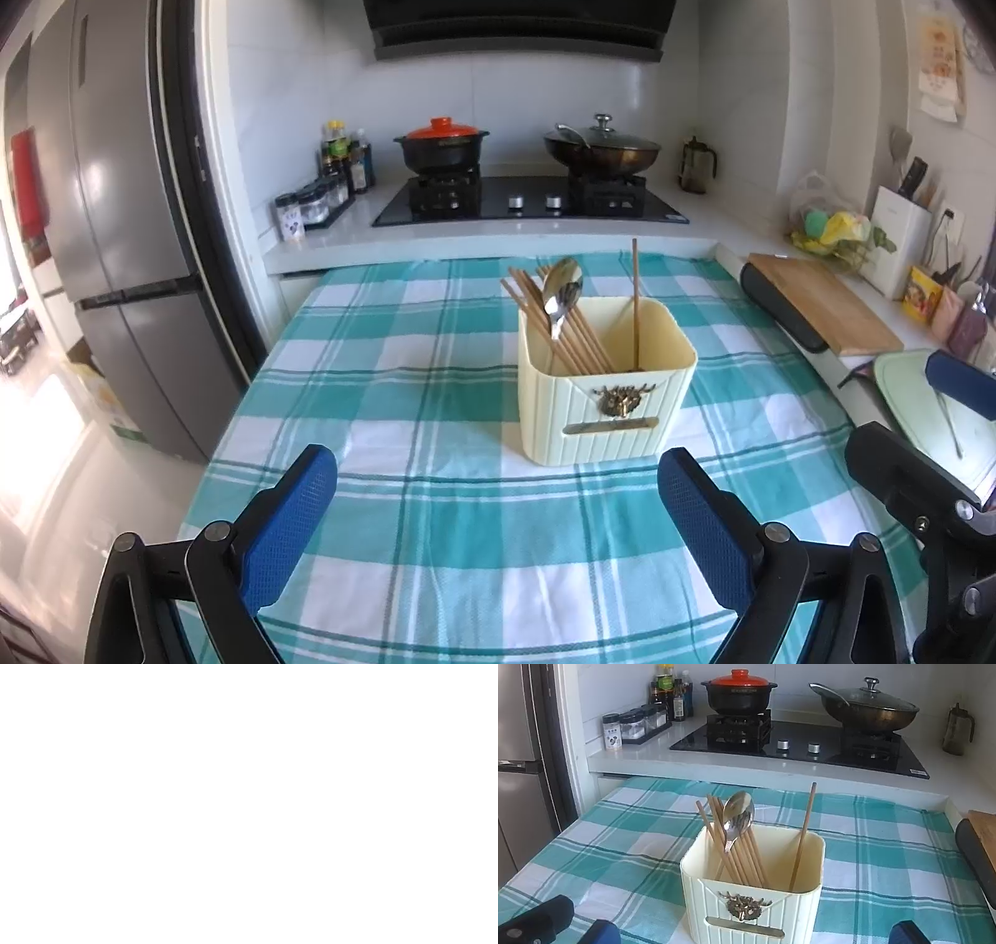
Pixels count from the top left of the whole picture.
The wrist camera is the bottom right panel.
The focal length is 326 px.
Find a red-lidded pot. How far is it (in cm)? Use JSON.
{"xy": [740, 694], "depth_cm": 94.5}
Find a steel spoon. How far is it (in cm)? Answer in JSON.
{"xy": [738, 814], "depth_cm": 41.7}
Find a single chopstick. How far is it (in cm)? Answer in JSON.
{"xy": [804, 835], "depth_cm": 42.8}
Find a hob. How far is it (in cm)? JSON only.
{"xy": [801, 747], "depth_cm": 94.8}
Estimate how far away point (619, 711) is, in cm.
101.5
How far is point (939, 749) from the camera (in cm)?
106.9
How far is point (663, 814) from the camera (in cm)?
70.7
